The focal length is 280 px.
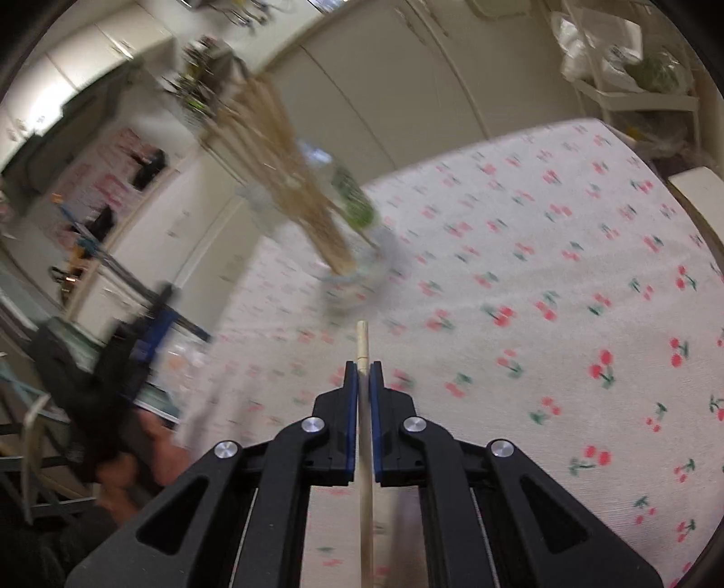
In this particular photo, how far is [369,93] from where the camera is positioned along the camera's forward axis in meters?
0.726

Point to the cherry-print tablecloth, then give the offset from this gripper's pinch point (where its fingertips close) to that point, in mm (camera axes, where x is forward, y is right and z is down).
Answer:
(566, 281), offset (-3, 112, -49)

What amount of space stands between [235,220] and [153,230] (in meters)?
0.428

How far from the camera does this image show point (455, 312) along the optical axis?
0.163 meters

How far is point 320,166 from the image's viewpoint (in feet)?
0.577

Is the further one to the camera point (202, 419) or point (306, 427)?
point (202, 419)

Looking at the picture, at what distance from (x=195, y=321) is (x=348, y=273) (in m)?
1.097

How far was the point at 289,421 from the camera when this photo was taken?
0.611 feet

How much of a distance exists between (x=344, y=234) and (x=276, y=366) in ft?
0.420

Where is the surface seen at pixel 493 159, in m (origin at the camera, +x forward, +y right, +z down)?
(0.220, 0.124, -0.137)

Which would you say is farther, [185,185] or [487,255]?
[185,185]

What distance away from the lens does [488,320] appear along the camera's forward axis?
0.479 ft

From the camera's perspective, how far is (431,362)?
0.502 ft

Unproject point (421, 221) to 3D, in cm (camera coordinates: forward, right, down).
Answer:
(23.3, 5.1, -7.1)

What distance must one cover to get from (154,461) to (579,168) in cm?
40.4

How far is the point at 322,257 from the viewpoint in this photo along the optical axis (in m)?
0.224

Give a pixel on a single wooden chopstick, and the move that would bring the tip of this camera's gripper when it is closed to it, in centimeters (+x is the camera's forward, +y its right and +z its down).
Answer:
(364, 434), offset (-1.5, -0.1, 2.2)

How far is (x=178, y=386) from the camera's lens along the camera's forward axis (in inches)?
26.35

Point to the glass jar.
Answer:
(358, 267)

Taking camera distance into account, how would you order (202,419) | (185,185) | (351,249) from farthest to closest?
(185,185) → (202,419) → (351,249)
